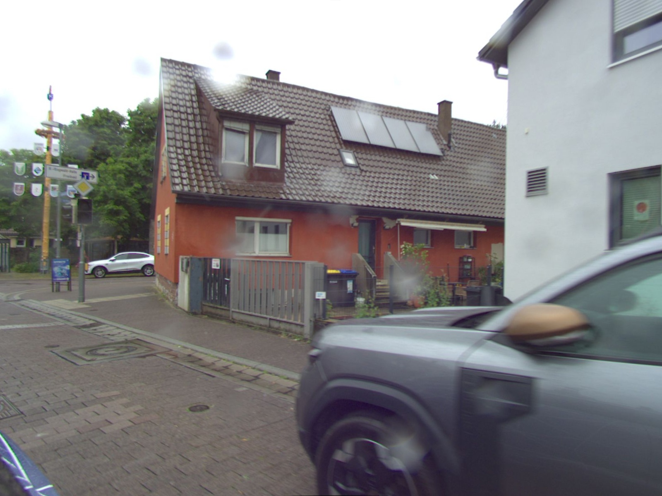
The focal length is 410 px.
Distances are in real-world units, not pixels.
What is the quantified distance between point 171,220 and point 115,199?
69.6 feet

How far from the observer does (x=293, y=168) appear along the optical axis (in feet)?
44.4

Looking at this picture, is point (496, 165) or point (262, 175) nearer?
point (262, 175)

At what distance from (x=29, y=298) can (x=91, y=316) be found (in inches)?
273

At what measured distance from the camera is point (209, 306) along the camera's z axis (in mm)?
9649

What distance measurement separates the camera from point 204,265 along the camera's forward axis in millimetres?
9953

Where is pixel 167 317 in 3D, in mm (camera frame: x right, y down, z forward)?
(-3977, 1654, 10147)

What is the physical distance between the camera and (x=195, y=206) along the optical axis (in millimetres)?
11148

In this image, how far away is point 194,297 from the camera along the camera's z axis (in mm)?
9917

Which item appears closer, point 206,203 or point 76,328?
point 76,328

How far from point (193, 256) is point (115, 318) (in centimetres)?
240

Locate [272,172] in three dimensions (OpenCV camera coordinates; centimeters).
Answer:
(-173, -217, 1225)

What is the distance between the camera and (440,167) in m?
17.0

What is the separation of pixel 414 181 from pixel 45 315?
12291 millimetres

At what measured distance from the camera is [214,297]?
31.5 feet

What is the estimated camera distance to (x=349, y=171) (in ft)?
48.0

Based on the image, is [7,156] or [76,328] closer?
[76,328]

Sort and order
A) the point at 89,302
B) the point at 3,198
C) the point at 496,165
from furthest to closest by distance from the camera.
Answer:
the point at 3,198, the point at 496,165, the point at 89,302

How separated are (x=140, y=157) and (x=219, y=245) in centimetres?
2724

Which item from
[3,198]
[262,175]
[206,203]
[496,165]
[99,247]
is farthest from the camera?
[99,247]

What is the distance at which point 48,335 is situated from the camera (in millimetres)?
8175

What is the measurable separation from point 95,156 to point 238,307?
3898 centimetres

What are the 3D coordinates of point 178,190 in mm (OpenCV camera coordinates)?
(-3879, -1430, 10554)
